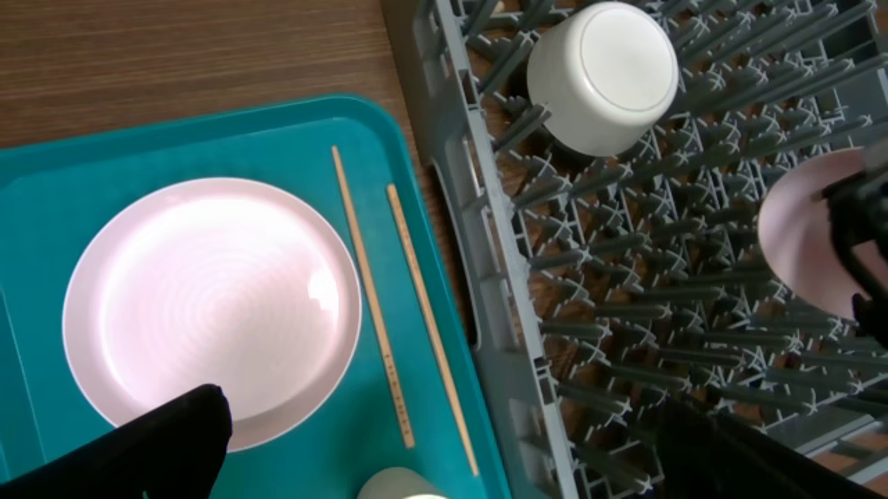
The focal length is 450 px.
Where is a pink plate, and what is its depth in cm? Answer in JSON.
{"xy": [214, 295], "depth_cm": 31.9}
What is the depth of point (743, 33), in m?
0.426
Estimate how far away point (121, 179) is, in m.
0.316
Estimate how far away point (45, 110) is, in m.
0.313
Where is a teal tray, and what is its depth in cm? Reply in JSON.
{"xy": [72, 180], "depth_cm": 30.8}
